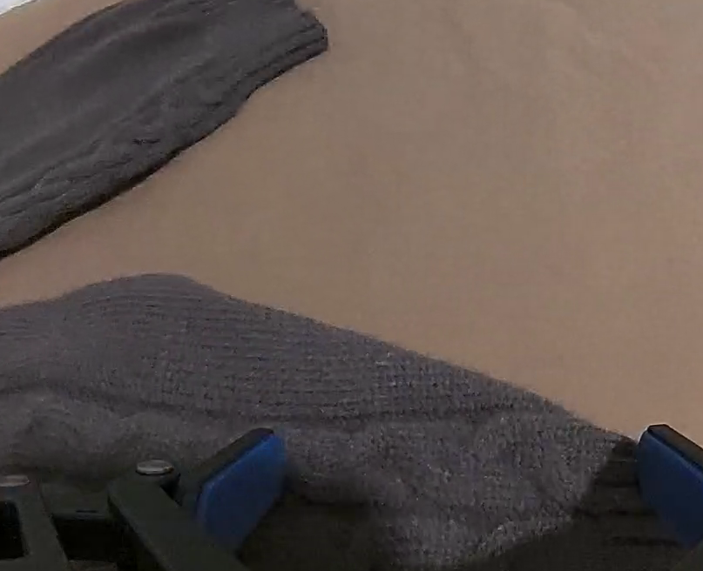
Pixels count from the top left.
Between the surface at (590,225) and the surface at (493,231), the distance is 33 mm.
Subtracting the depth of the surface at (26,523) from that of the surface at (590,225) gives 129 mm.
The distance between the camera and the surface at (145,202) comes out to 250 mm.
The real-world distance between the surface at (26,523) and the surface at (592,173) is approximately 206 mm.
